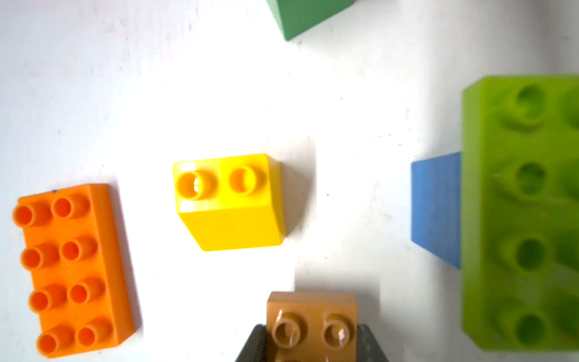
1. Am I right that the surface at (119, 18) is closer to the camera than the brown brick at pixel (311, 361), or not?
no
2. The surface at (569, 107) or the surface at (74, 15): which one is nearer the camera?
surface at (569, 107)
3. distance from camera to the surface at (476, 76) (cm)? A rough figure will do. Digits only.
10
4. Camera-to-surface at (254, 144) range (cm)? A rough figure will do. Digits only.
11
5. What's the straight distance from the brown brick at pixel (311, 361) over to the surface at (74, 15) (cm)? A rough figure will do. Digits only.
16
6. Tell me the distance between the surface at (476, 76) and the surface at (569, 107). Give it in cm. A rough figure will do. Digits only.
6
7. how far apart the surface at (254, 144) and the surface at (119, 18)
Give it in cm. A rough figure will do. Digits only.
8
